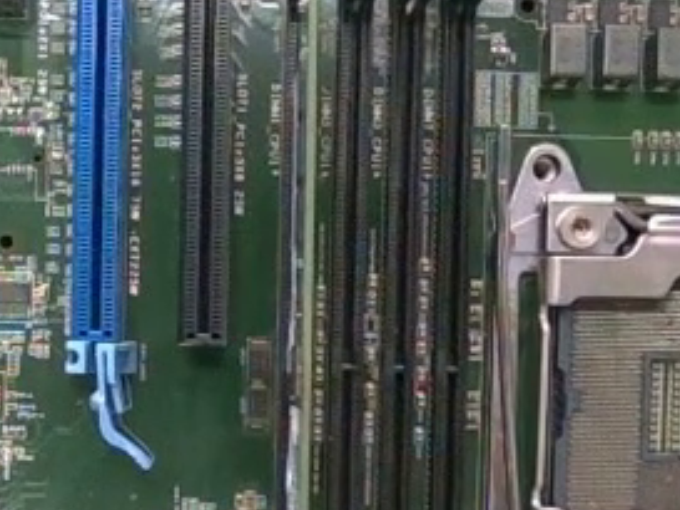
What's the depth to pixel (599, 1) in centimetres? 20.7 cm
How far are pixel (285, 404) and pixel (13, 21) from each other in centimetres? 9.3 cm
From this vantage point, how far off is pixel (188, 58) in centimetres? 19.6 cm
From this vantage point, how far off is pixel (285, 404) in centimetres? 19.1 cm
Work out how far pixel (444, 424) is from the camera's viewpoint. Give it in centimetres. 19.4 cm
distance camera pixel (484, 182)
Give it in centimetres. 20.1 cm
